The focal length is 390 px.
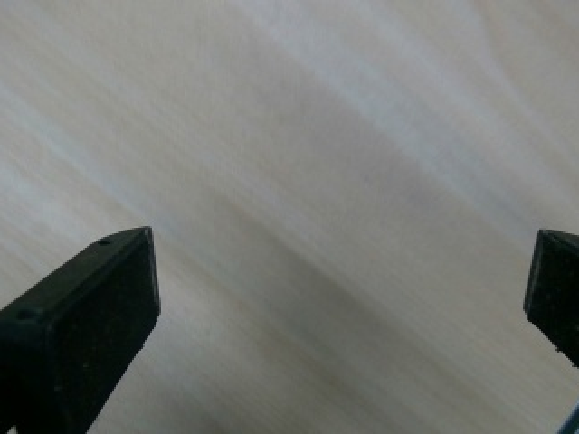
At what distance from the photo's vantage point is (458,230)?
0.482 feet

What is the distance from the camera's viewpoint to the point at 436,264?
0.15 m

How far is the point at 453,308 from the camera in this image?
147 mm

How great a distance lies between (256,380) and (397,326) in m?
0.06

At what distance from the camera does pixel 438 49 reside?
14.7 cm

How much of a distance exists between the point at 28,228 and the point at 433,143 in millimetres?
147

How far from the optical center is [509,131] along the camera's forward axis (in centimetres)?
14.9

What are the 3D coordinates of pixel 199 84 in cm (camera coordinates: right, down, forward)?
(-3.2, -4.7, 14.1)

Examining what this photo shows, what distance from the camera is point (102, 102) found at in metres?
0.14

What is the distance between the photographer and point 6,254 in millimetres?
136

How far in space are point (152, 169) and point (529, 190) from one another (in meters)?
0.14

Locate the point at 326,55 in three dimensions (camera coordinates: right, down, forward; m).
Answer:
(0.014, -0.060, 0.144)

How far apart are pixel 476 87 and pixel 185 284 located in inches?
5.18

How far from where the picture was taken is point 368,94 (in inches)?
5.71

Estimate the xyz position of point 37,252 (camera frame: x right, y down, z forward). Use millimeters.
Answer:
(-86, 12, 137)

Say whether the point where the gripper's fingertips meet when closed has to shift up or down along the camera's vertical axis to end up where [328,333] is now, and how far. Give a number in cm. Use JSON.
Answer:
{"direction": "down", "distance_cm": 3.6}

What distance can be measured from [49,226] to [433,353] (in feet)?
0.47

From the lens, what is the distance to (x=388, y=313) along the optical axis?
145 millimetres

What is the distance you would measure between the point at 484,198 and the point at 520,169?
0.02 meters

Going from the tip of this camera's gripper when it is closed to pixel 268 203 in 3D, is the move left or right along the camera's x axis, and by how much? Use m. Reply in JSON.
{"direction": "left", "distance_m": 0.021}

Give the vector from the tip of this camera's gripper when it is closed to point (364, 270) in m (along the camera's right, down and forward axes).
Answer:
(0.014, 0.013, 0.032)

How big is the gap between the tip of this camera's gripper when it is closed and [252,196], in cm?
4.3
